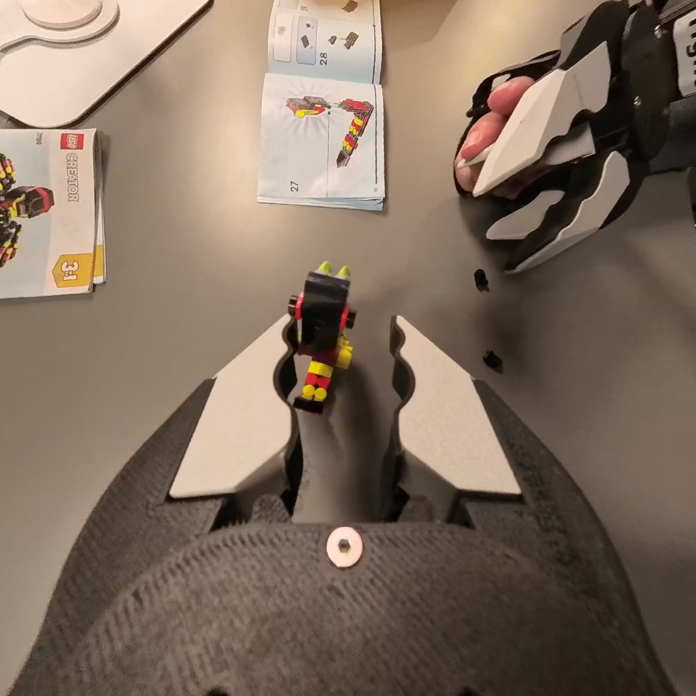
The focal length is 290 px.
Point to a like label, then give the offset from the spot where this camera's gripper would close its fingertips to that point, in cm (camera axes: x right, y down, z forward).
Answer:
(685,56), offset (18.5, -14.4, 0.8)

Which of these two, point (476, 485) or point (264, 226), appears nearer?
point (476, 485)

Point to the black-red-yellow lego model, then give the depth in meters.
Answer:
[322, 339], 0.121 meters

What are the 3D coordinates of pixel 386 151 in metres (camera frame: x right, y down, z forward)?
(0.035, -0.176, 0.262)

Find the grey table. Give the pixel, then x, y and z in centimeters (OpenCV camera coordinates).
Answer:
(188, 263), at (-11.9, -6.3, 21.8)

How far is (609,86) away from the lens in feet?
0.496

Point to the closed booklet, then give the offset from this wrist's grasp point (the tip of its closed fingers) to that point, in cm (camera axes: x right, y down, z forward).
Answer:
(49, 211), offset (-21.7, -8.4, 6.0)

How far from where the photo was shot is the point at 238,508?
2.48 inches

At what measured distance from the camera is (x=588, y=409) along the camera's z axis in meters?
0.221

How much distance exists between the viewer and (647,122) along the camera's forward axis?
0.163 m

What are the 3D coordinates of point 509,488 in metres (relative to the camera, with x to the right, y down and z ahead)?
(0.035, 0.031, 0.063)

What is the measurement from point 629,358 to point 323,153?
0.301m

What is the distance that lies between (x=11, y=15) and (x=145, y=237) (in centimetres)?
24.1

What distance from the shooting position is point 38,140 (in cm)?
21.6

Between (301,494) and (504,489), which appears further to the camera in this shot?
(301,494)

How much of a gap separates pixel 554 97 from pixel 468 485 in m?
0.162

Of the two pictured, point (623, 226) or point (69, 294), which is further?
point (623, 226)

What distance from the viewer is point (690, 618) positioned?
7.50 inches

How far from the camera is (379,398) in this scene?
0.682ft

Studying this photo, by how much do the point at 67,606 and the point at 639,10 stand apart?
298 millimetres

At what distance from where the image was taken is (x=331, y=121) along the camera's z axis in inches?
9.78

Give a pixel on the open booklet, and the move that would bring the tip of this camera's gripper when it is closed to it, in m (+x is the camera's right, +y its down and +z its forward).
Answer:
(324, 139), offset (-0.020, -0.161, 0.094)
